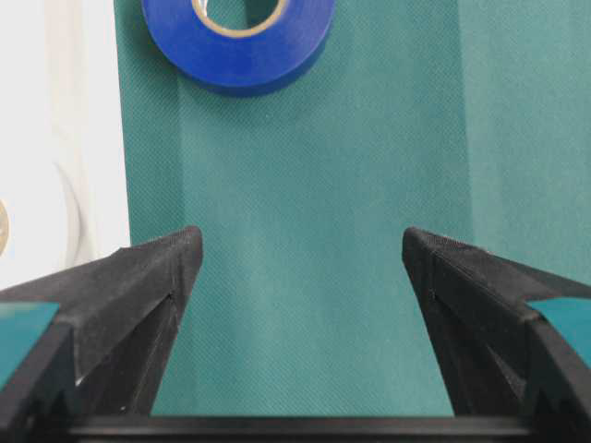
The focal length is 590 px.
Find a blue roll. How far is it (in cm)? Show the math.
Position in the image: (255, 60)
Edge pixels: (160, 47), (322, 47)
Size in pixels = 322 − 160 = 162 px
Physical size ≈ 6.2 cm
Depth = focal length × physical size / size in pixels = 590 × 6.2 / 162 = 22.6 cm
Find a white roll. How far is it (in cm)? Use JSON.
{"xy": [40, 221], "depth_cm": 21.8}
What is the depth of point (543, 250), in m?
0.23
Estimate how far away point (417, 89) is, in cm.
23.8
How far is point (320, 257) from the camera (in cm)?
23.6
